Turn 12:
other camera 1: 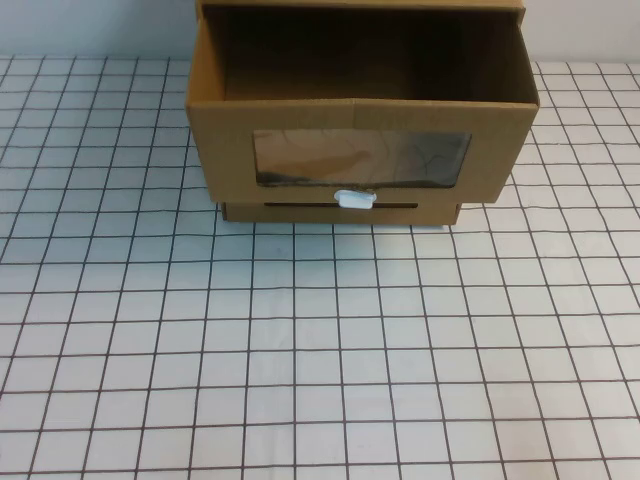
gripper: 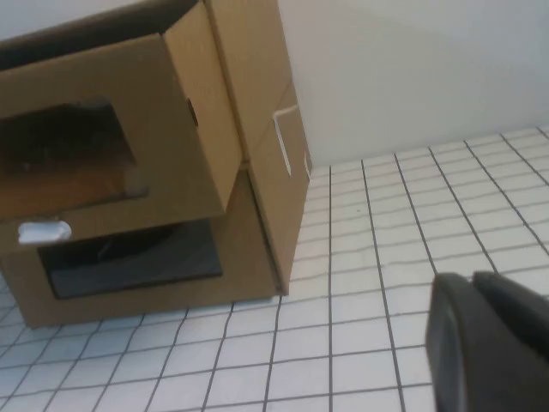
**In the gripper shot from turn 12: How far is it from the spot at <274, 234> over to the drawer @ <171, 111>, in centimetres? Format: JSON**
{"answer_cm": 18.4}

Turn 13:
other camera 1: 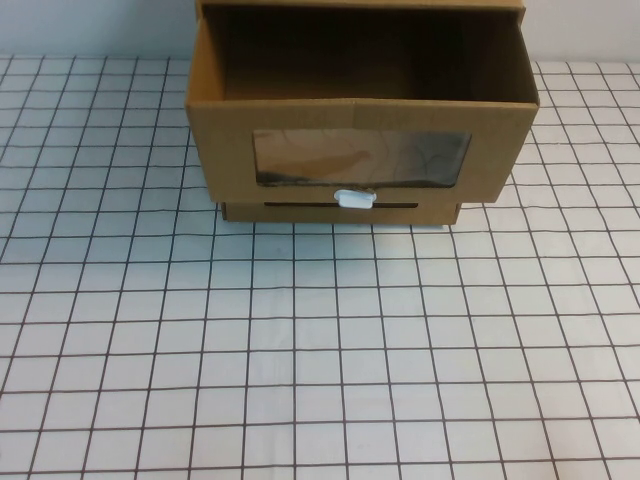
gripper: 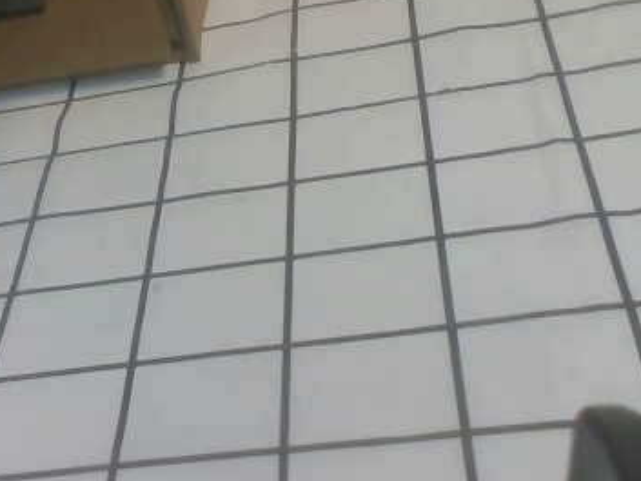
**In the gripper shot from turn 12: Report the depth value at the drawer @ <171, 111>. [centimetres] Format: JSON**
{"answer_cm": 34.3}

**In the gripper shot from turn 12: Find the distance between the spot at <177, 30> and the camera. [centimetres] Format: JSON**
{"answer_cm": 33.4}

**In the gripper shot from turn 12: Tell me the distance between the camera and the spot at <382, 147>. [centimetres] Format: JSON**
{"answer_cm": 79.4}

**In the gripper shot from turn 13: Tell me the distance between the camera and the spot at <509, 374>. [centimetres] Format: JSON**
{"answer_cm": 31.2}

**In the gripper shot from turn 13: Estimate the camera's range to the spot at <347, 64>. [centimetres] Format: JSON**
{"answer_cm": 45.0}

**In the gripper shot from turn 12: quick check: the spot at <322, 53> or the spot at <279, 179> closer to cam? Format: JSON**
{"answer": "spot at <279, 179>"}

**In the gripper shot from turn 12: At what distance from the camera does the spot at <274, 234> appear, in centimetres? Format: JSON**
{"answer_cm": 48.9}

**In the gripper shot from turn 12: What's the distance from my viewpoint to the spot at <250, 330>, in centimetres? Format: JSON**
{"answer_cm": 47.7}

